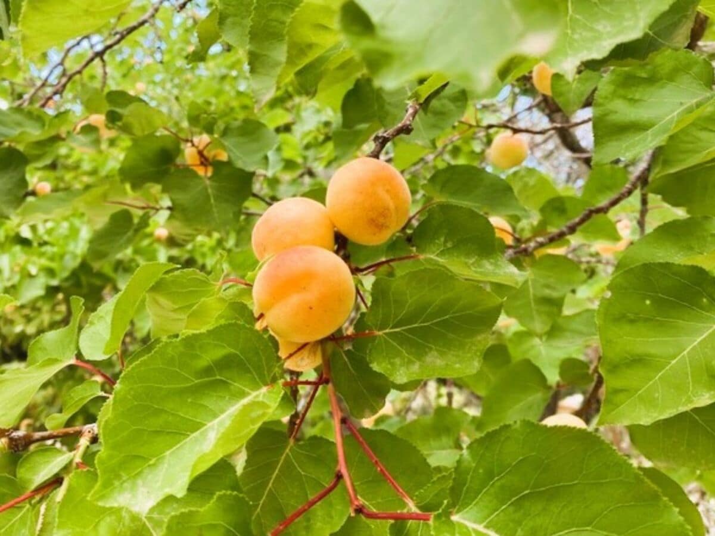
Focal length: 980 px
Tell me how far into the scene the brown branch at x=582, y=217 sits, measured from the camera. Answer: roughly 633 millimetres
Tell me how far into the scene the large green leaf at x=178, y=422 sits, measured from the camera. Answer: roughly 358 millimetres
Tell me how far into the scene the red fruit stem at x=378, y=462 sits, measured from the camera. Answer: roughly 398 millimetres
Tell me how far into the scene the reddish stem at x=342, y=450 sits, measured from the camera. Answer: roughly 381 millimetres
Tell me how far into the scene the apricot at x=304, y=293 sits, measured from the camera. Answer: roughly 393 millimetres
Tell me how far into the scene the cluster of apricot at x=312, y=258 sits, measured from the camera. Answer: roughly 403 millimetres
